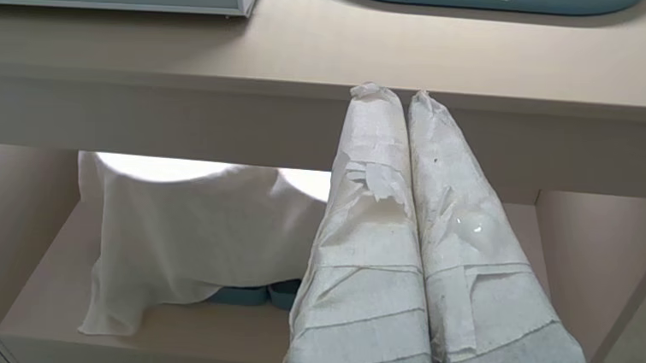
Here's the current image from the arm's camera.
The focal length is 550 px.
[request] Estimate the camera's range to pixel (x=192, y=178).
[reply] 71.4 cm
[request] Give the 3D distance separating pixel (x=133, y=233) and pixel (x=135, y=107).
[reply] 34.7 cm
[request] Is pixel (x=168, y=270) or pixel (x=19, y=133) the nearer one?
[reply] pixel (x=19, y=133)
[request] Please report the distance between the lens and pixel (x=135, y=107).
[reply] 47.0 cm
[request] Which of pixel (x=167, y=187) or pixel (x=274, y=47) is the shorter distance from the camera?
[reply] pixel (x=274, y=47)
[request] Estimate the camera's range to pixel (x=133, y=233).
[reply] 77.4 cm
